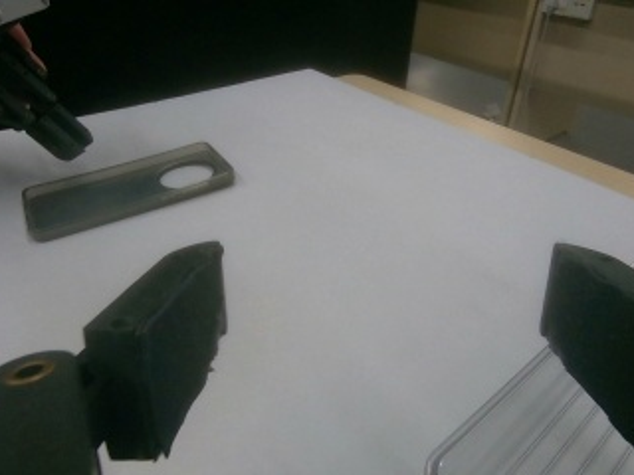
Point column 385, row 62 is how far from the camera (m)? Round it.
Roughly 1.46 metres.

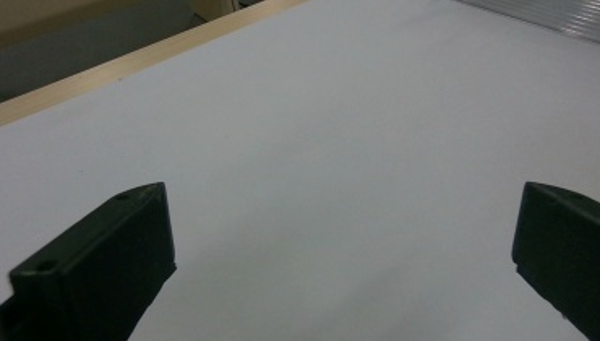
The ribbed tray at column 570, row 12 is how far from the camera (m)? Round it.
Roughly 0.37 metres.

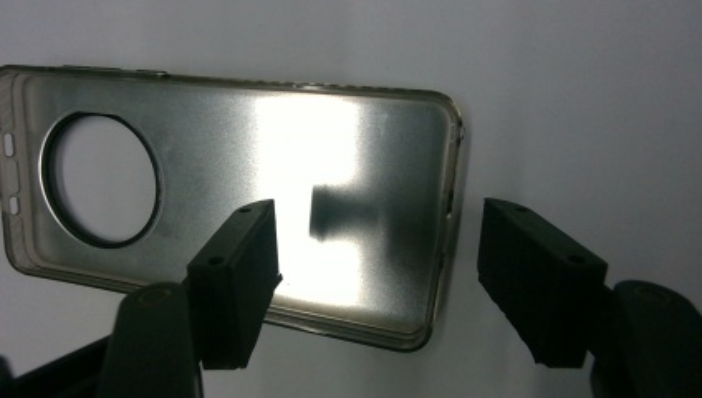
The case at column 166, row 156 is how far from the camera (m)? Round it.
Roughly 0.14 metres.

